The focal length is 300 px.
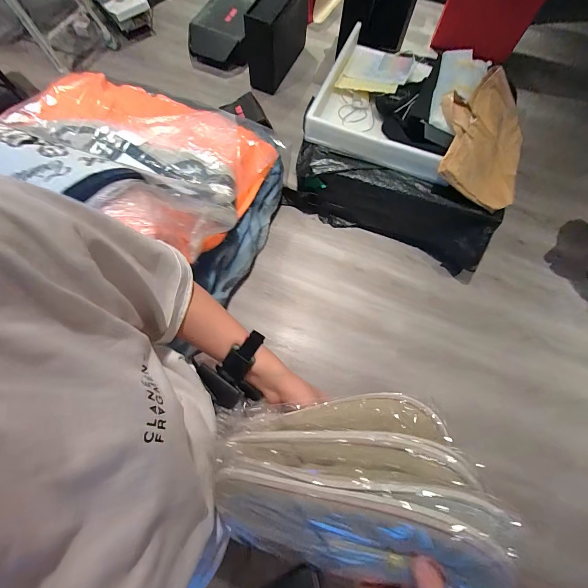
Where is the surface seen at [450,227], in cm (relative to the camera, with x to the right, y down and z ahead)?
(71.9, -30.5, 139.3)

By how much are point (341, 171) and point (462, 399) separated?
45.79 inches

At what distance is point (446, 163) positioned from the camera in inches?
46.43

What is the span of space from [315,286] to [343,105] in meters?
0.879

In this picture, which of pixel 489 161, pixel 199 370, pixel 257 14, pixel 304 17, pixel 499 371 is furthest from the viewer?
pixel 304 17

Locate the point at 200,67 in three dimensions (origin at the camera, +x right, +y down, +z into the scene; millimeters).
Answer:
(-612, -1485, 1991)

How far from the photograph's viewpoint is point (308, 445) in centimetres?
31.5

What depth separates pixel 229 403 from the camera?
16.24 inches

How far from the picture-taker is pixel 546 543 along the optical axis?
1177 millimetres

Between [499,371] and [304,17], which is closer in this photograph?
[499,371]

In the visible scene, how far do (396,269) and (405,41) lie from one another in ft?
5.865

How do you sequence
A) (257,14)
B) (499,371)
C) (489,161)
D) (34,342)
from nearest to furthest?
(34,342) < (489,161) < (499,371) < (257,14)

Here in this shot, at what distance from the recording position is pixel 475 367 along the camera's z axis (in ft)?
4.667

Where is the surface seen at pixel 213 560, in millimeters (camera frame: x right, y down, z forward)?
(-104, 343, 391)

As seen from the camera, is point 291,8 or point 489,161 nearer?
point 489,161

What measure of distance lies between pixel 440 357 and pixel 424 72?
4.771 ft

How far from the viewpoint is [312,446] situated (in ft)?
1.024

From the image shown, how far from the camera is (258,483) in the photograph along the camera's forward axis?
0.292m

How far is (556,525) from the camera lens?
120.4 cm

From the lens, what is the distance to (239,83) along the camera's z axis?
1.980 metres

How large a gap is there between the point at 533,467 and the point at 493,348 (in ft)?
1.674

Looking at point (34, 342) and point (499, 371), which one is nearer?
point (34, 342)

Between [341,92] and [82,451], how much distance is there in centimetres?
167.9
